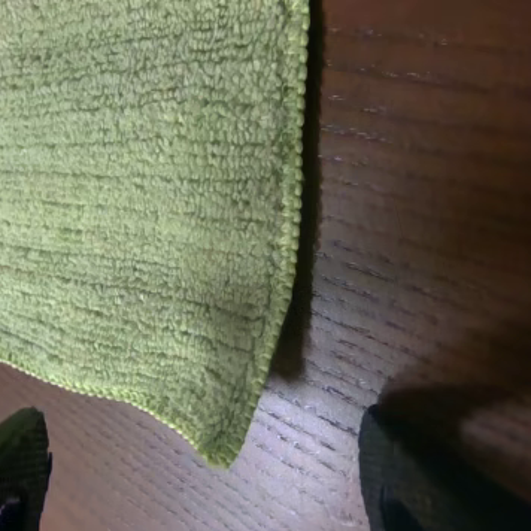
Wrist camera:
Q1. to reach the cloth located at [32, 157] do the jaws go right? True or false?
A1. false

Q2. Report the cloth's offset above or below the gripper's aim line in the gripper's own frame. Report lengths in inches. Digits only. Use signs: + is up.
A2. +1.7

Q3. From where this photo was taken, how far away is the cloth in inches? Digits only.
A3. 5.1

